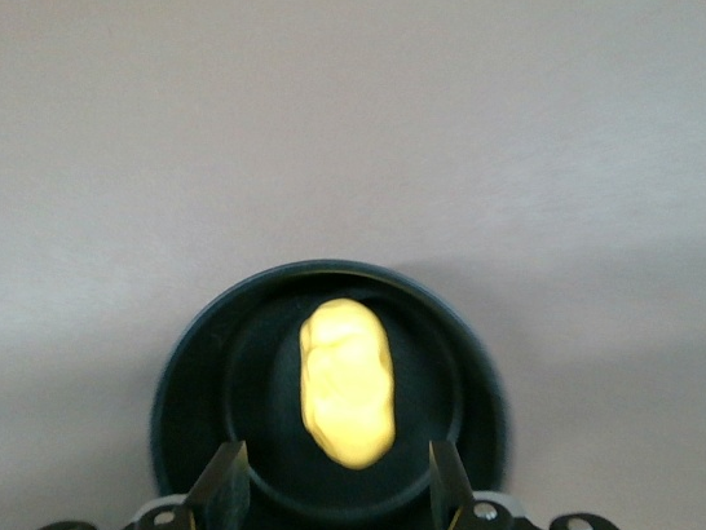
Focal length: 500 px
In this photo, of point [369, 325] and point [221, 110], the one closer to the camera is point [369, 325].
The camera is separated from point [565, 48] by 32.0cm.
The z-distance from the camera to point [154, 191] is 33.5cm.
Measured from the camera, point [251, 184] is 33.0cm away.
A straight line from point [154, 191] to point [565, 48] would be 28.4cm long.
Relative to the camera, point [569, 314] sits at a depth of 31.4cm.
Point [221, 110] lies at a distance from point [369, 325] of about 17.5cm.
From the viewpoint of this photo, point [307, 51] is 33.1cm away.
